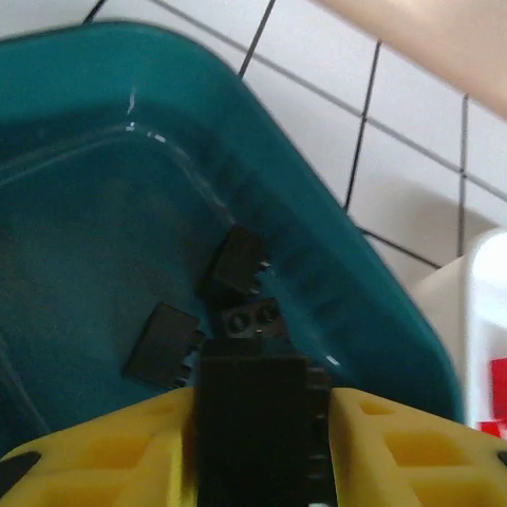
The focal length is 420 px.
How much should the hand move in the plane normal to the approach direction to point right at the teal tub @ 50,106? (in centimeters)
9.9 centimeters left, 4.9 centimeters up

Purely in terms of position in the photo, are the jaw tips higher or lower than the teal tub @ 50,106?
lower

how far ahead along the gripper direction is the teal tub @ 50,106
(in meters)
about 0.133 meters

